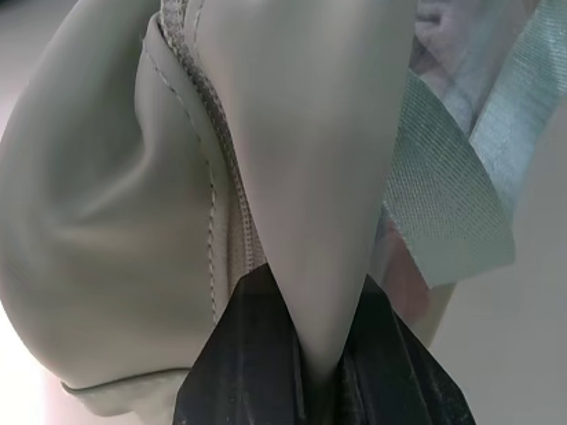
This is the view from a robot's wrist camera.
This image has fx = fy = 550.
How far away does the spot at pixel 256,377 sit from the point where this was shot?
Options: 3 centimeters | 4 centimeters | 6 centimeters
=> 6 centimeters
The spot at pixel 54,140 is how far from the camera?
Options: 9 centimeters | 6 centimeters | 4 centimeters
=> 9 centimeters
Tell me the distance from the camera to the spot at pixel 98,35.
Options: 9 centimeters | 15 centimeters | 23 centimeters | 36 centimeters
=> 9 centimeters
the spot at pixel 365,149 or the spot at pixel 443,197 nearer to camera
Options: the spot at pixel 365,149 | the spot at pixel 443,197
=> the spot at pixel 365,149
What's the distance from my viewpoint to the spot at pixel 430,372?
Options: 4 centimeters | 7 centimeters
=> 7 centimeters
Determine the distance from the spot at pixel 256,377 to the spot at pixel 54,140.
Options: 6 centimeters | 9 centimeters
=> 6 centimeters
